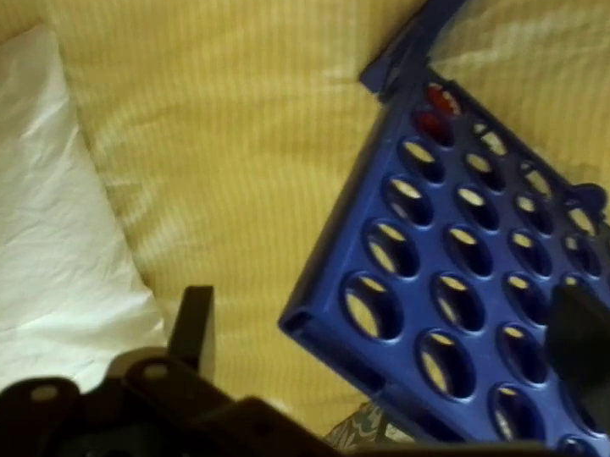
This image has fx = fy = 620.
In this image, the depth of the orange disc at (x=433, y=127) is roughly 12.4 inches.
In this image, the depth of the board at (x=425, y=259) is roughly 9.9 inches.
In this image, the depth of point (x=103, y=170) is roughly 18.9 inches.
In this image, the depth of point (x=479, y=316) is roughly 9.9 inches.
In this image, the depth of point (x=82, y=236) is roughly 17.7 inches.
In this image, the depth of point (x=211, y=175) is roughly 18.1 inches.
